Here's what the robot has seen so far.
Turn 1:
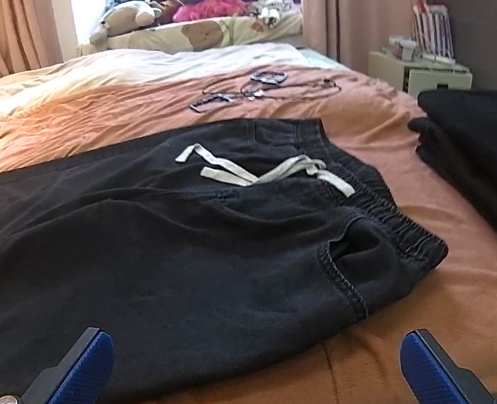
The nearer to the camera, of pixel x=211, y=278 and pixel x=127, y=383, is pixel x=127, y=383.
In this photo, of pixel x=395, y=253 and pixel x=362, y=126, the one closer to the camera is pixel x=395, y=253.
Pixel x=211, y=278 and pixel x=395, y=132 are 41.9 centimeters apart.
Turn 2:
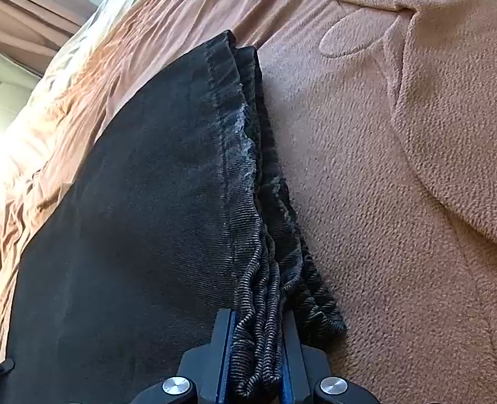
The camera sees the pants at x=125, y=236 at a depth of 20.1 centimeters.
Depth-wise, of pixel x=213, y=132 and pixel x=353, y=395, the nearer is pixel x=353, y=395.
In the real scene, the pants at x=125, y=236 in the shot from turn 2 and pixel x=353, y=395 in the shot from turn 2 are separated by 16.4 centimeters, point to point.
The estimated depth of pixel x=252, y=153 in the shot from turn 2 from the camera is 16.0 centimeters.
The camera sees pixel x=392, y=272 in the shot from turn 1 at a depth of 25.4 centimeters.
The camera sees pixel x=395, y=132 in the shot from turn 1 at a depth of 54.4 centimeters.
